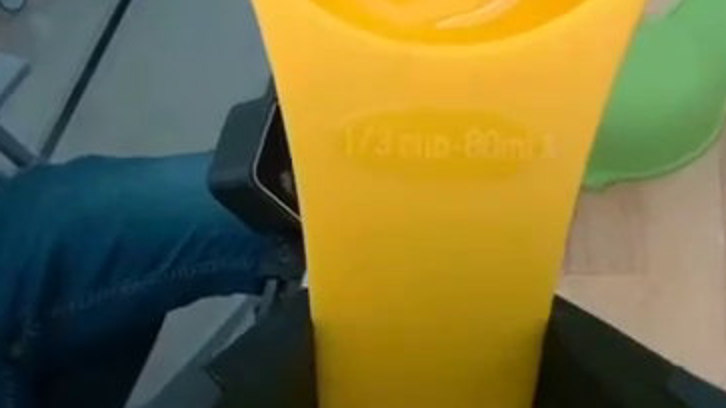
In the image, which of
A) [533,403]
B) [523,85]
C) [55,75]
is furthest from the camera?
[55,75]

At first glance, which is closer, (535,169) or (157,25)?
(535,169)

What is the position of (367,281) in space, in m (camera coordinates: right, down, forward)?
(0.000, 0.010, 0.083)

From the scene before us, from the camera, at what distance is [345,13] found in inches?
2.75

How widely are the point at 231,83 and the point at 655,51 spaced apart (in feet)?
5.365

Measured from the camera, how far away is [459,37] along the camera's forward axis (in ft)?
0.232

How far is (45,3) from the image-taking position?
2.609m

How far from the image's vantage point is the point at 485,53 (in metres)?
0.067

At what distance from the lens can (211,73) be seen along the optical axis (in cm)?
182.8

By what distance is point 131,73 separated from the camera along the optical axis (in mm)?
2024

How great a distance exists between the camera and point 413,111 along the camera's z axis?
0.233ft

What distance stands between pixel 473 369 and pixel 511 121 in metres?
0.036

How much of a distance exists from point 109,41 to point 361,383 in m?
2.354

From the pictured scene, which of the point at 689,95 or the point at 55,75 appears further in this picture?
the point at 55,75

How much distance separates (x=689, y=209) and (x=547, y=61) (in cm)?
18.1

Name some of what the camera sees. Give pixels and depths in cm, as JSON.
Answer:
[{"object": "flat handle", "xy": [361, 361], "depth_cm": 8.9}]

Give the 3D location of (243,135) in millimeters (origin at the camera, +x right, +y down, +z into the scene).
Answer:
(-50, -28, 266)

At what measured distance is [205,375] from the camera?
7.2cm
